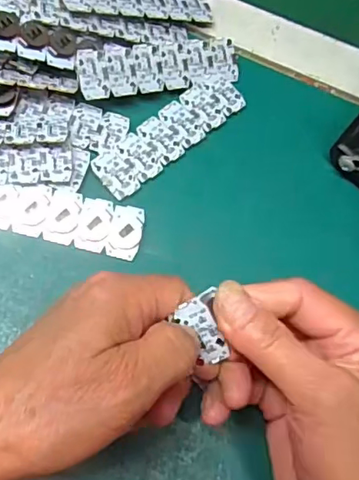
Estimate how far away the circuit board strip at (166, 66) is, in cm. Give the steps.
Edges: (76, 75), (235, 56)
True span ≈ 9.9 cm
Apparent span = sqrt((235 - 76)^2 + (75 - 56)^2) = 160 px
Focal length ≈ 530 px
Depth = focal length * true span / apparent span = 530 * 9.9 / 160 = 32.8 cm
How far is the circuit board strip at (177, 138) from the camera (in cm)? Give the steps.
Edges: (101, 183), (231, 83)
True span ≈ 10.0 cm
Apparent span = sqrt((231 - 101)^2 + (183 - 83)^2) = 164 px
Depth = focal length * true span / apparent span = 530 * 10.0 / 164 = 32.3 cm
